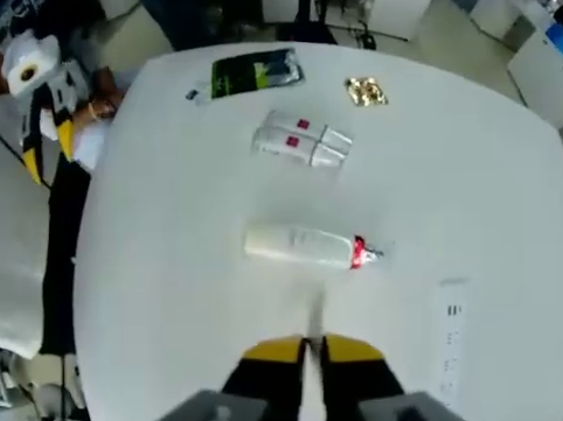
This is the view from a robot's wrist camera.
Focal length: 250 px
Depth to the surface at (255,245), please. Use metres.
0.266 m
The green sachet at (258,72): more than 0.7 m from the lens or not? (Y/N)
N
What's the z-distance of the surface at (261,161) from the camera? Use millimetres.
328 mm
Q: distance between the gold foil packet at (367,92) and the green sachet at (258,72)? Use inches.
7.5 in
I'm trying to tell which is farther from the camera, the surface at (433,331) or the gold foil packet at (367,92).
the gold foil packet at (367,92)
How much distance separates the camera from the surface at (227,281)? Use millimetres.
283 mm
